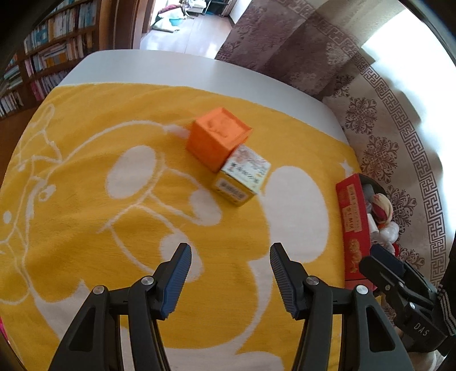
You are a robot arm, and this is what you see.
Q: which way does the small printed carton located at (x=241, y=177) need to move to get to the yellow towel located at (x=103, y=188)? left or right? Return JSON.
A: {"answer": "left"}
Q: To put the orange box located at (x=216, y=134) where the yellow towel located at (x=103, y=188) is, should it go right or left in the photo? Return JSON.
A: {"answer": "left"}
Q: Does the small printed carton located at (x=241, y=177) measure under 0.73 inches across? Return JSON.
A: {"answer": false}
